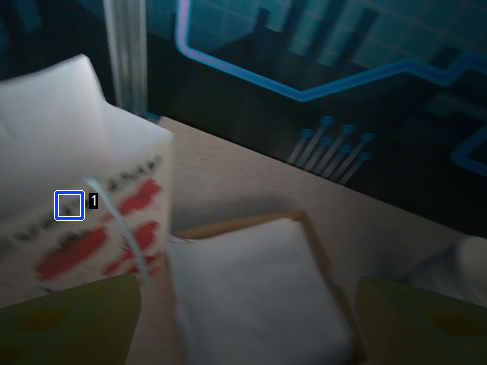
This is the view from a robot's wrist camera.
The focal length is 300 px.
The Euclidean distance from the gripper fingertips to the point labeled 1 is 136 mm.
